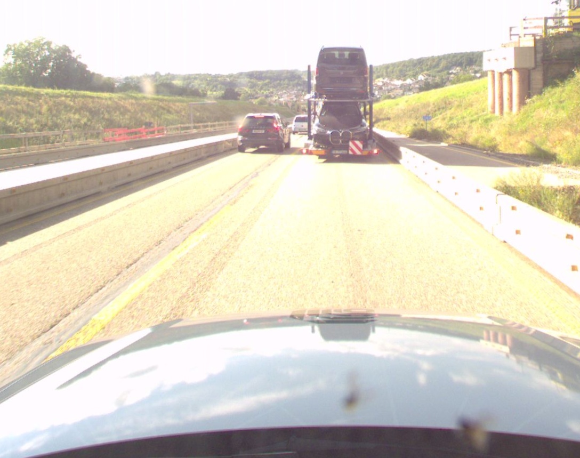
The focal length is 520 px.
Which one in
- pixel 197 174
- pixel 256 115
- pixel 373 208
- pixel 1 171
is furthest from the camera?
pixel 256 115

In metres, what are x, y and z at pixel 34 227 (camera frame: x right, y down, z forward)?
(-3.58, -0.07, 7.75)

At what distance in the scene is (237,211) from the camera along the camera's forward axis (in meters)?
8.39

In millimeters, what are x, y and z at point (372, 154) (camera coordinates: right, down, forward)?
(2685, -2327, 16320)

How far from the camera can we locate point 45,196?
897 centimetres

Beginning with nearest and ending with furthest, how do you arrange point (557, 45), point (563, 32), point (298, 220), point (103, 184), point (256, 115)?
point (298, 220)
point (103, 184)
point (256, 115)
point (557, 45)
point (563, 32)

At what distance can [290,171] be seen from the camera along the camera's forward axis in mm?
13912

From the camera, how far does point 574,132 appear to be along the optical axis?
16545mm

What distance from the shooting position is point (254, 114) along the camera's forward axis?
20.4m

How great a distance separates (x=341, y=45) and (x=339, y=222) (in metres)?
10.5

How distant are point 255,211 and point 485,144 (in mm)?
17254

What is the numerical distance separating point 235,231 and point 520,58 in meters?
26.5

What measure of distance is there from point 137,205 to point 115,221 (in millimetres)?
1567

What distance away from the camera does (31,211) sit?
8.42 metres

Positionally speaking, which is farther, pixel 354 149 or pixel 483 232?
pixel 354 149

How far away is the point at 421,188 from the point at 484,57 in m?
27.4

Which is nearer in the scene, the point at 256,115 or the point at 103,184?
the point at 103,184

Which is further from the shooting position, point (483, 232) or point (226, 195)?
point (226, 195)

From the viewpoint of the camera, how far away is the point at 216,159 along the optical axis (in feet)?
59.9

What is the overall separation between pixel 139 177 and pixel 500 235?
29.7 feet

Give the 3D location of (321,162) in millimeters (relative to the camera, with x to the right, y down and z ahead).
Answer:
(1042, -2099, 16468)

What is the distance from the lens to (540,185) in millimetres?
9515

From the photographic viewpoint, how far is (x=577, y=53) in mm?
27028
